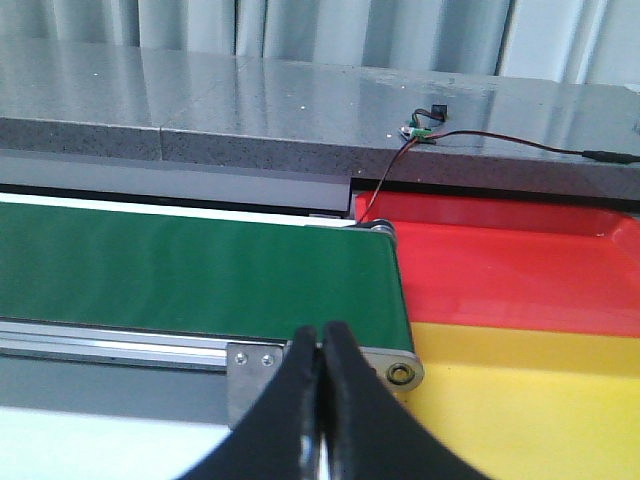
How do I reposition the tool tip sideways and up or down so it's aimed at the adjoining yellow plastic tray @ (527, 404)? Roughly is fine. 142 mm to the right, then 165 mm down
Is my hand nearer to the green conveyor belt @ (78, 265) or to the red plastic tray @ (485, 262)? the green conveyor belt
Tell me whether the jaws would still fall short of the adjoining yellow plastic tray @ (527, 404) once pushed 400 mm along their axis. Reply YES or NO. NO
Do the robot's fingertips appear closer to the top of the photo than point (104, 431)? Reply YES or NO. YES
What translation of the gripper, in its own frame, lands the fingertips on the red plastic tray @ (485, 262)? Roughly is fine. 174 mm to the right, then 147 mm down, then 383 mm forward
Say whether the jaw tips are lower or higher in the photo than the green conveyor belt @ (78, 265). lower
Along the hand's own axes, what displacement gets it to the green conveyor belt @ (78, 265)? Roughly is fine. 170 mm to the left, then 74 mm down, then 213 mm forward
